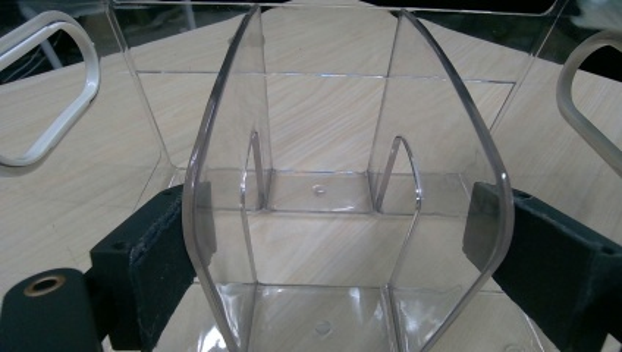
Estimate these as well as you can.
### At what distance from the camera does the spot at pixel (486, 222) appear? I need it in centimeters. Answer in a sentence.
The distance between the lens and the spot at pixel (486, 222) is 8.2 centimeters.

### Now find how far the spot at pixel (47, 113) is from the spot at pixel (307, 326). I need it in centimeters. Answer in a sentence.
The real-world distance between the spot at pixel (307, 326) and the spot at pixel (47, 113) is approximately 31.9 centimeters.

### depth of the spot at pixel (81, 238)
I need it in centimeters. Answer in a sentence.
Along the camera's viewing axis, the spot at pixel (81, 238) is 20.8 centimeters out.

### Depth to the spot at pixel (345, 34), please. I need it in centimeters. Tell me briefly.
The depth of the spot at pixel (345, 34) is 18.1 centimeters.

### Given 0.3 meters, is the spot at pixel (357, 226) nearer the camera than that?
Yes.

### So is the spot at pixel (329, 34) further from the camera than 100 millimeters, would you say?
Yes.

